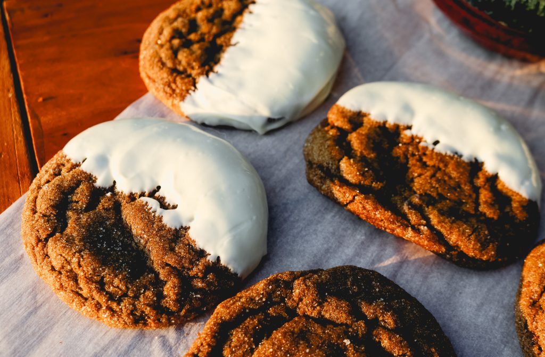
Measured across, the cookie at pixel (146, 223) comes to 8.3 cm.
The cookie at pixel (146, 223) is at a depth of 24.5 cm.
